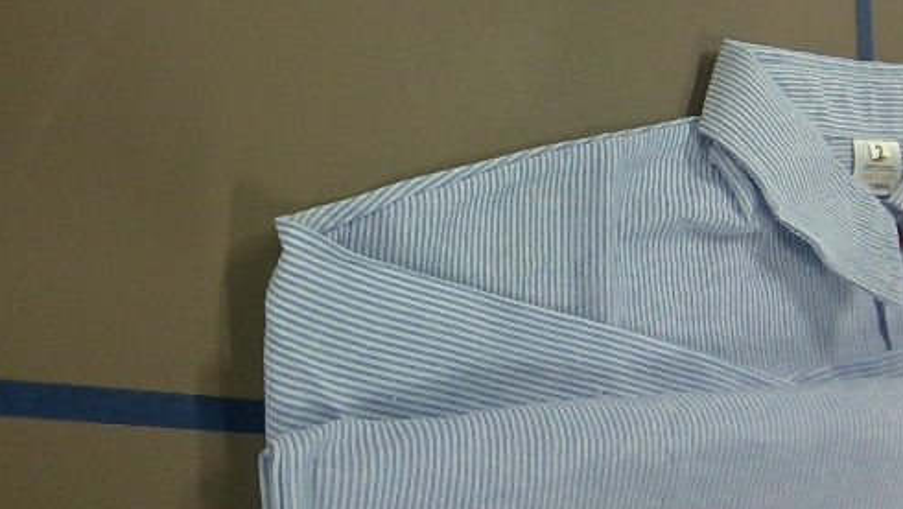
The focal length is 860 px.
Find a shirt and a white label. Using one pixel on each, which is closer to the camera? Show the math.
Shirt: at (712, 259), depth ~ 33.3 cm
White label: at (876, 155), depth ~ 37.5 cm
Compare the depths: 33.3 < 37.5
Closer: shirt
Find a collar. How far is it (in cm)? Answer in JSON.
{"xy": [773, 100], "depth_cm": 34.9}
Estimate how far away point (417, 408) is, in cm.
27.7
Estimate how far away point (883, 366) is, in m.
0.347
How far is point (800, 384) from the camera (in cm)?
33.0
